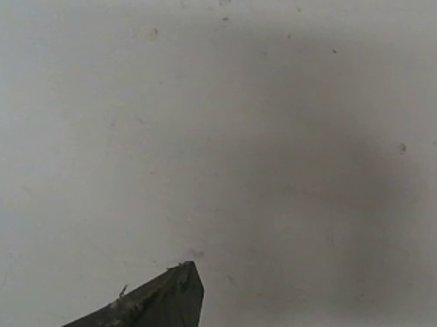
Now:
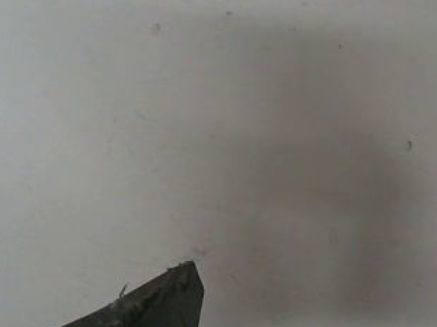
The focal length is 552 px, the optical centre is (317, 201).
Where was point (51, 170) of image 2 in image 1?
[50, 173]
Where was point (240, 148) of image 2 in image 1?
[237, 151]
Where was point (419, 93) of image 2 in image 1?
[412, 97]
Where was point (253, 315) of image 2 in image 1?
[250, 315]
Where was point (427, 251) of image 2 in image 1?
[421, 252]
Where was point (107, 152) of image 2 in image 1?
[105, 155]
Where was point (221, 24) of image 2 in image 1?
[218, 30]
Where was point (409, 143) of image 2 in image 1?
[403, 146]
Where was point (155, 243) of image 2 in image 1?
[153, 245]
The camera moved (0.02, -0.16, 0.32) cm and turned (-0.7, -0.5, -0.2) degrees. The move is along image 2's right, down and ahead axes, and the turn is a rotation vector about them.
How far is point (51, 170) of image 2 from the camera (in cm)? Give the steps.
In image 1: (50, 173)
Lens distortion: small
Corrected for the turn = (50, 173) rotated by (0.7, 0.5, 0.2) degrees = (56, 165)
Parallax in x = 56 - 51 = 5 px, too small to triangulate
Estimated depth ≈ 19.2 cm
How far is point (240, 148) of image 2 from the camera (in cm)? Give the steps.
In image 1: (237, 151)
Lens distortion: small
Corrected for the turn = (237, 151) rotated by (0.7, 0.5, 0.2) degrees = (242, 144)
Parallax in y = 144 - 148 = -4 px, too small to triangulate
Estimated depth ≈ 19.3 cm
